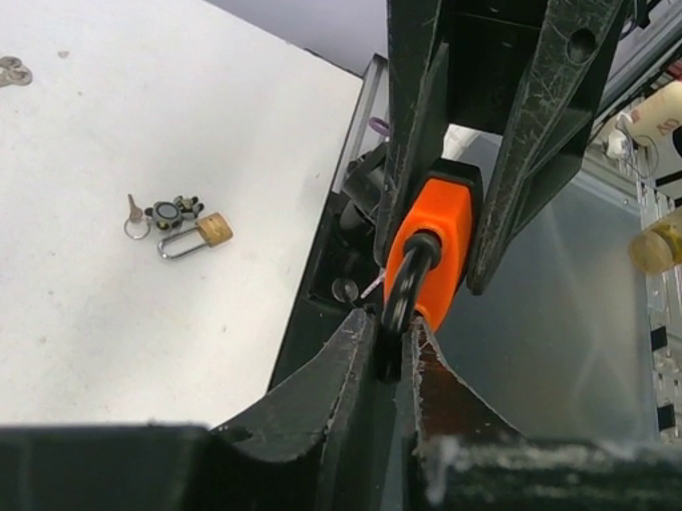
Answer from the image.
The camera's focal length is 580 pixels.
Prompt: Tell me which of the spot at 573,56 and the spot at 145,325 is more distant from the lens. Answer in JSON.
Response: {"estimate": "spot at 145,325"}

Prompt: I wonder if the spot at 24,181 is further away from the camera than the spot at 393,178. Answer in JSON.
Response: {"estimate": true}

Prompt: what depth is the spot at 11,288 at
Report lengths in cm. Answer in JSON.
Response: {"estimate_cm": 52.9}

Prompt: Could you estimate how much farther the spot at 350,48 is from the camera than the spot at 465,185? Report lengths in cm. Answer in JSON.
Response: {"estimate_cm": 66.8}

